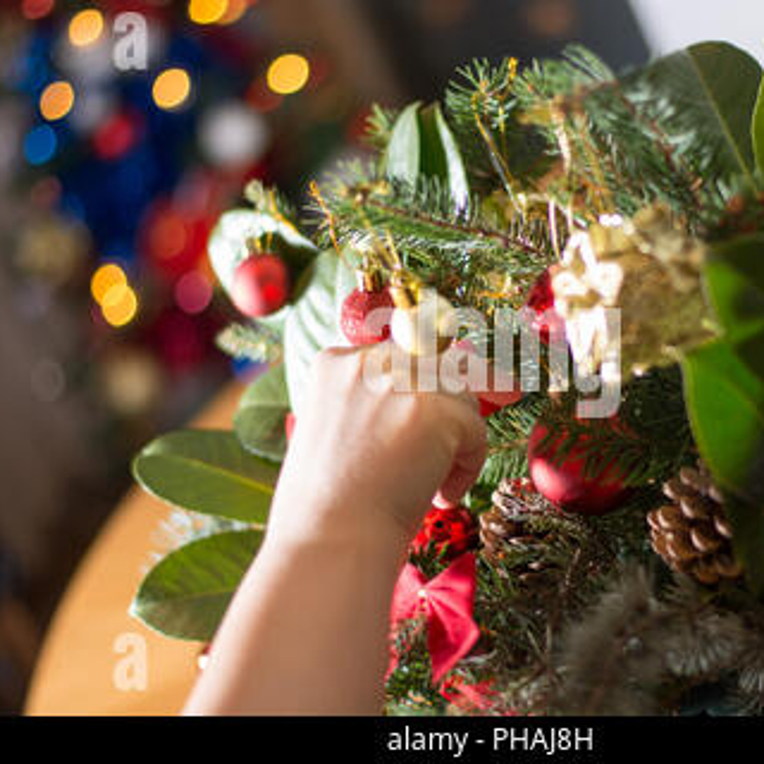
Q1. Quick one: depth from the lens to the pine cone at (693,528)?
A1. Measured from the camera, the pine cone at (693,528) is 63.1 cm away.

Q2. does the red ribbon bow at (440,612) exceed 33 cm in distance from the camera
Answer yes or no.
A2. Yes.

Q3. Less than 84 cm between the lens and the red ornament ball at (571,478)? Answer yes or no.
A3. Yes.

